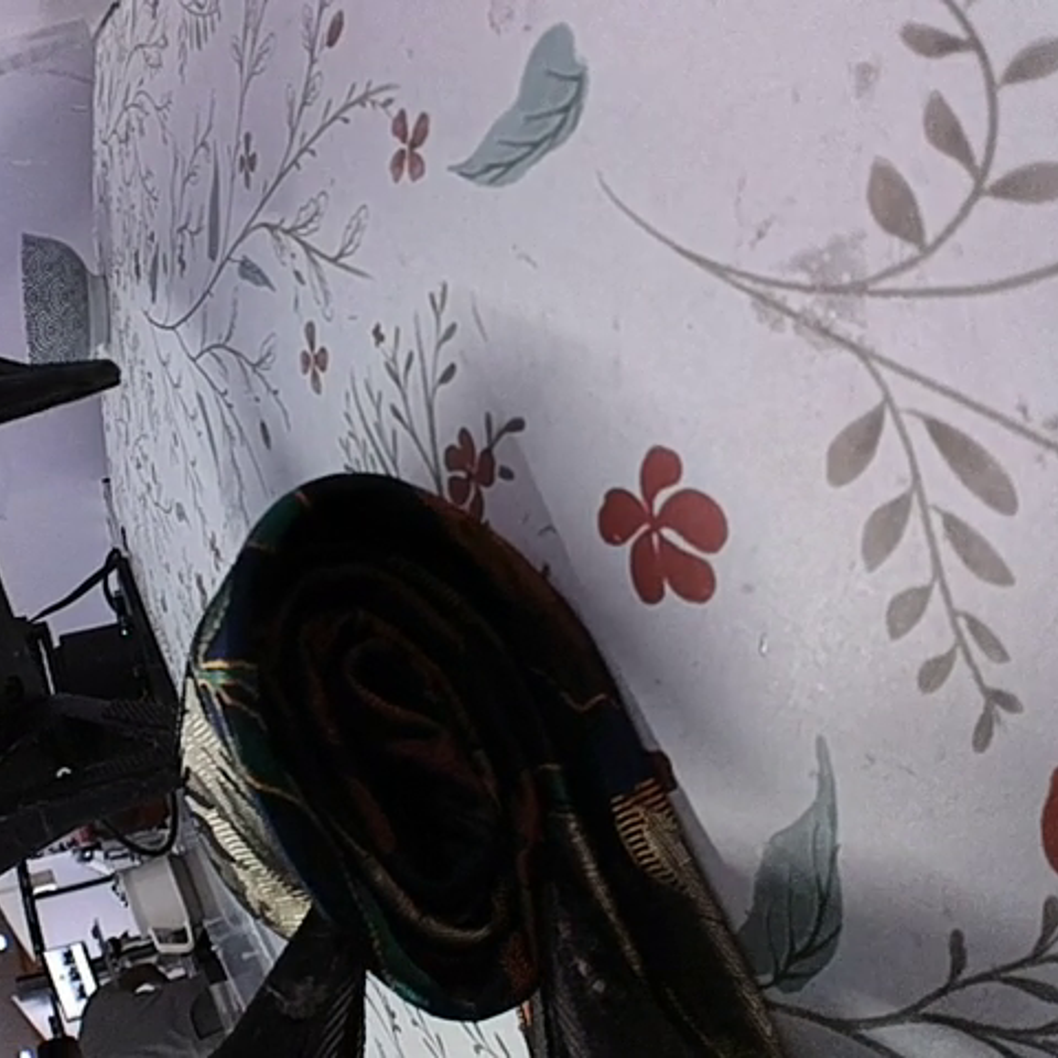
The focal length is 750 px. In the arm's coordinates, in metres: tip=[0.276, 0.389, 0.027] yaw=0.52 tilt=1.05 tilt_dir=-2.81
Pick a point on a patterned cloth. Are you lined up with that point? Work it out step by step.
Patterned cloth: at (439, 772)
Spot straight below the gripper: (552, 862)
Gap right in the picture ~ 0.004 m
Gap up in the picture ~ 0.027 m
Picture right, in the arm's axes = (cos(yaw), sin(yaw)) = (cos(0.52), sin(0.52)) = (0.868, 0.497)
Picture up, in the arm's axes = (-sin(yaw), cos(yaw)) = (-0.497, 0.868)
Move = gap right * picture right + gap up * picture up = 0.004 * (0.868, 0.497) + 0.027 * (-0.497, 0.868) = (-0.010, 0.025) m
Goal = tip + move = (0.276, 0.389) + (-0.010, 0.025) = (0.266, 0.414) m
Distance to move = sqrt((-0.010)**2 + 0.025**2) = 0.027 m
Lined up (within 0.02 m)? 0.027 >= 0.02, so no
